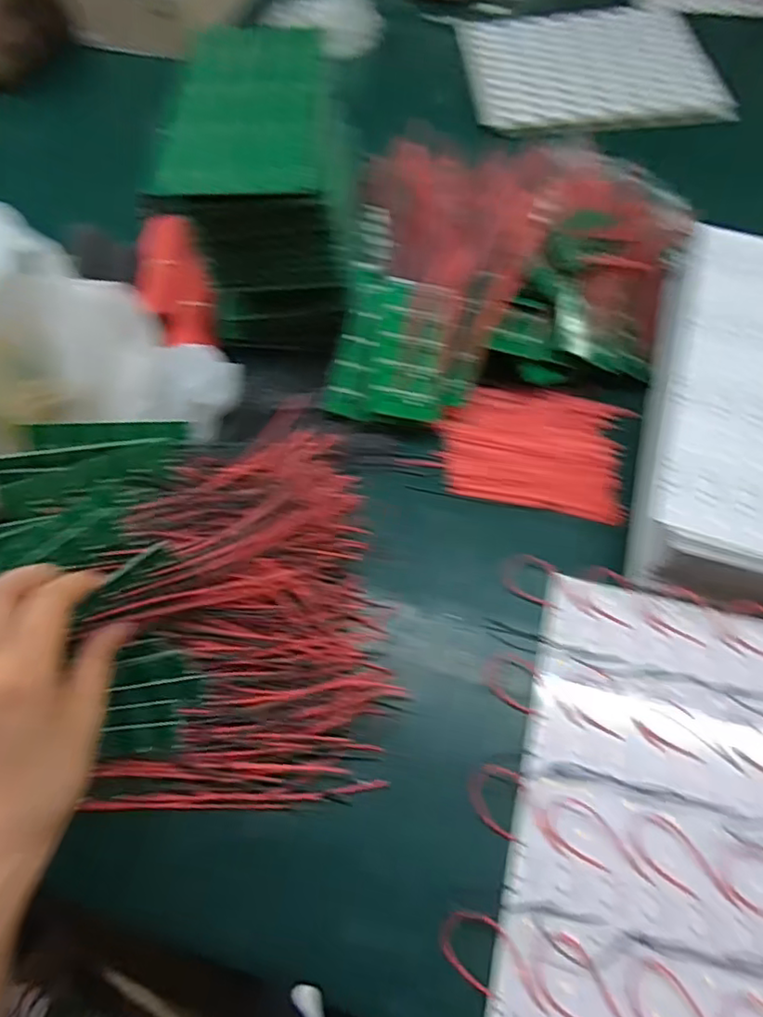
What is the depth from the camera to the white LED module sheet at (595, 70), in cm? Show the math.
Opposite edges: (467, 85), (715, 66)
Physical size across the line of sight ≈ 27.4 cm
Size in pixels = √((715 - 467)² + (85 - 66)²) = 249 px
Focal length ≈ 600 px
Distance = focal length · physical size / size in pixels = 600 · 27.4 / 249 = 66.0 cm
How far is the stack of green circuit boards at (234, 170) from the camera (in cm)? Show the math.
Opposite edges: (253, 26), (251, 347)
Physical size across the line of sight ≈ 24.5 cm
Size in pixels = √((253 - 251)² + (347 - 26)²) = 321 px
Distance = focal length · physical size / size in pixels = 600 · 24.5 / 321 = 45.8 cm
